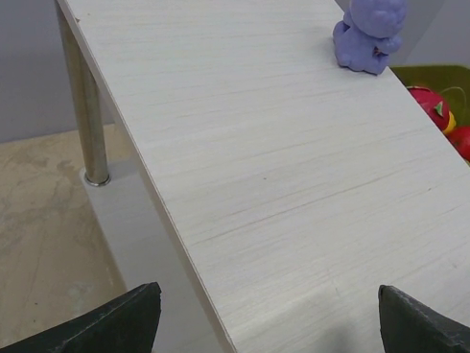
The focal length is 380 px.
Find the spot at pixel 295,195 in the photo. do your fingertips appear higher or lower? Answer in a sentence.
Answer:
In the photo, the fingertips appear lower than the spot at pixel 295,195.
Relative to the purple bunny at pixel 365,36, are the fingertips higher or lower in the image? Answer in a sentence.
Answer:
The fingertips are lower in the image.
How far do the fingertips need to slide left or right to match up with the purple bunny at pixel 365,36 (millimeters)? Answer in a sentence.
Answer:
With respect to the gripper tips, the lateral displacement of the purple bunny at pixel 365,36 is 60 millimeters to the right.
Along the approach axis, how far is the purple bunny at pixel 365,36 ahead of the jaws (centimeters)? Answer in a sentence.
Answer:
Measured along the approach axis, the fingertips are short of the purple bunny at pixel 365,36 by 17.6 centimeters.
